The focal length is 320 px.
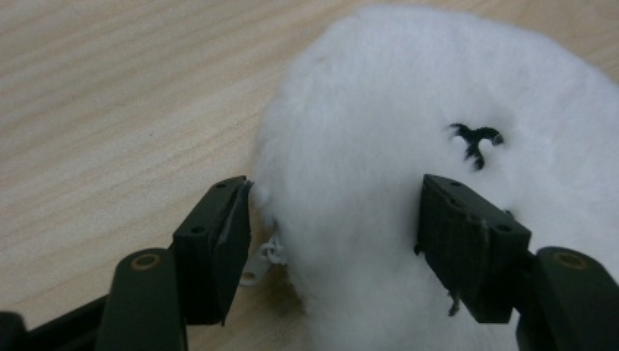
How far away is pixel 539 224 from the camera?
0.116m

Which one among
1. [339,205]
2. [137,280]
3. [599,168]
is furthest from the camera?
[599,168]

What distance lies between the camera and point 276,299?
11.0cm

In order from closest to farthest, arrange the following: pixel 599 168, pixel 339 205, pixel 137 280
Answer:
pixel 137 280, pixel 339 205, pixel 599 168

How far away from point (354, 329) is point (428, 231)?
3.7 cm

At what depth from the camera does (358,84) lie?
0.106m

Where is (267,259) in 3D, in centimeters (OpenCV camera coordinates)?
(-1.3, 2.5, 9.6)

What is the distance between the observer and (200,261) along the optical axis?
0.216 feet

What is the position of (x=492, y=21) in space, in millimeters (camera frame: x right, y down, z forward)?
(76, -64, 130)

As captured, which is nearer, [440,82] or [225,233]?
[225,233]

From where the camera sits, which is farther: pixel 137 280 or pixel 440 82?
pixel 440 82

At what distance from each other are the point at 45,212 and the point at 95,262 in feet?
0.075

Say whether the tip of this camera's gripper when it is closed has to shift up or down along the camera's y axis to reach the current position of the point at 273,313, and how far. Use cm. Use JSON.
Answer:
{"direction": "down", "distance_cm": 4.2}

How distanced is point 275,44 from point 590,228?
0.137 metres

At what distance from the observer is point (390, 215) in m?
0.101

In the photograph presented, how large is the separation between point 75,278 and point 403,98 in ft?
0.409

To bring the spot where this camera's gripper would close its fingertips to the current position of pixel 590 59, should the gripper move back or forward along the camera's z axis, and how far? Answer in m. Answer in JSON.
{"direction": "forward", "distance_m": 0.034}

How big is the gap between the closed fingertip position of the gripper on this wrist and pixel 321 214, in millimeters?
18

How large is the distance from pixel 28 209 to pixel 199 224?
7.5 centimetres

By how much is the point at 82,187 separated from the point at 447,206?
4.53 inches

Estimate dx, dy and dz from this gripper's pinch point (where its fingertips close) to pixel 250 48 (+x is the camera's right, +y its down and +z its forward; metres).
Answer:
(-0.032, -0.056, 0.007)

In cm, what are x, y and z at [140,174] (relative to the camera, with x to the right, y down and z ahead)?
(-5.8, 0.0, 10.9)

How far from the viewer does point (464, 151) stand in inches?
4.51

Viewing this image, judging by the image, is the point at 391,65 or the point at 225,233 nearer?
the point at 225,233

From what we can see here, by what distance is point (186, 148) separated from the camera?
0.113m

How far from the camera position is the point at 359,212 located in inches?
3.91

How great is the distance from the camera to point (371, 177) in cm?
10.2
